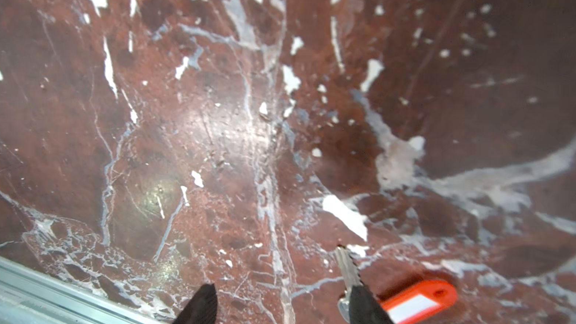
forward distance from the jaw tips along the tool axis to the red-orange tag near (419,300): 1.3 centimeters
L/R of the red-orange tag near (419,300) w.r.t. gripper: right
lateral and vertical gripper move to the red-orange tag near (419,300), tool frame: right by 6.7 centimeters and down by 2.3 centimeters
